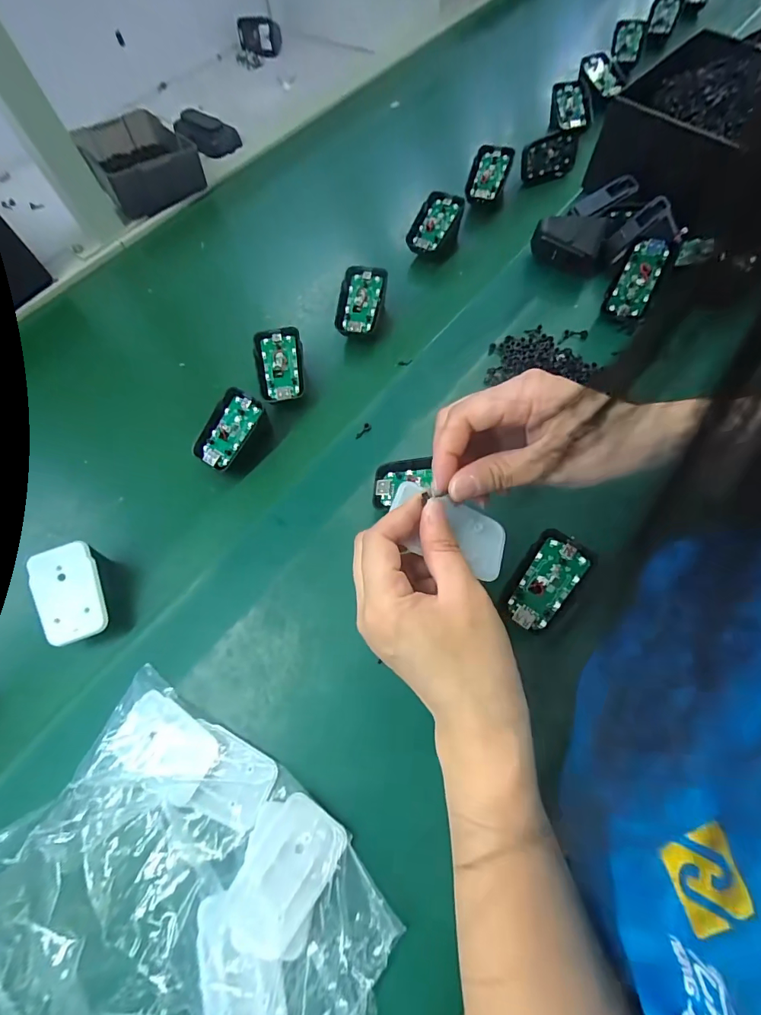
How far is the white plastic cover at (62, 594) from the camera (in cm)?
30.9
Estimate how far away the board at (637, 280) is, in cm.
40.1
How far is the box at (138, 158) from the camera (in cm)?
55.5
